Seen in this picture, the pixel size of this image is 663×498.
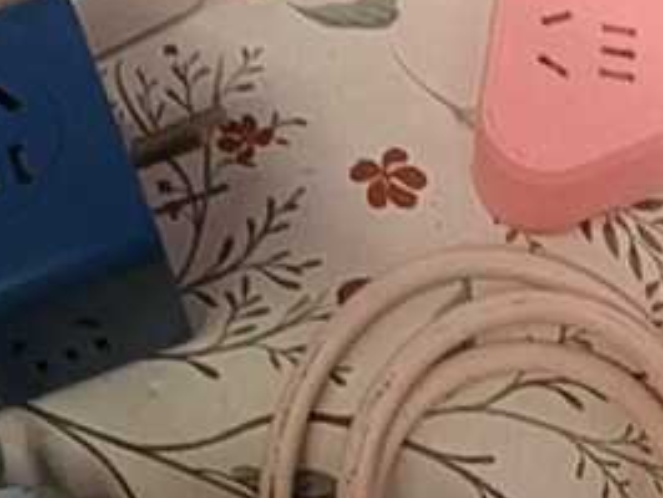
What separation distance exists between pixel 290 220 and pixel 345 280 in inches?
0.74

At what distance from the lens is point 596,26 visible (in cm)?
18.2

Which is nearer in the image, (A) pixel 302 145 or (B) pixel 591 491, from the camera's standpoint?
(B) pixel 591 491

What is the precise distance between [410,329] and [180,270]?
53 mm

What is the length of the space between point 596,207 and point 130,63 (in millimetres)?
118

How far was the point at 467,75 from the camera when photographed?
213mm

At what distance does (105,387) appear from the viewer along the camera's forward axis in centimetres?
17.8

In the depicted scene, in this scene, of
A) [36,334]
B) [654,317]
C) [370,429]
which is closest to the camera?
[36,334]

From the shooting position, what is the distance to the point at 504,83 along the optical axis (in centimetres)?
17.8

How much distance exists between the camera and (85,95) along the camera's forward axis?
0.138 meters

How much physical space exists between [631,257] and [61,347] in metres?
0.133

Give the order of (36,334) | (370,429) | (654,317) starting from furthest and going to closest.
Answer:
(654,317)
(370,429)
(36,334)

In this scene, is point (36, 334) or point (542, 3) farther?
point (542, 3)

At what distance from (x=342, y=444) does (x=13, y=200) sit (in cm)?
8.7

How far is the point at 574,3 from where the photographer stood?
18.5 cm

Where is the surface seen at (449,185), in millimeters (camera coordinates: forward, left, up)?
(202, -28, 15)

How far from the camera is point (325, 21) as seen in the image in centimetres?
21.7

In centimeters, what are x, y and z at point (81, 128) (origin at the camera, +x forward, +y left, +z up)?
(13.6, 4.1, 2.1)

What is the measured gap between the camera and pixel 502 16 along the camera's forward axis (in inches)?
7.30

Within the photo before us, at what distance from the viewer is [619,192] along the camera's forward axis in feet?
0.605

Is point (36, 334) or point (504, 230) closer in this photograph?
point (36, 334)

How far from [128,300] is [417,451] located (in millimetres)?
73

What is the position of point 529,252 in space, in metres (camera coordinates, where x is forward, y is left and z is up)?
(0.191, -0.045, 0.000)
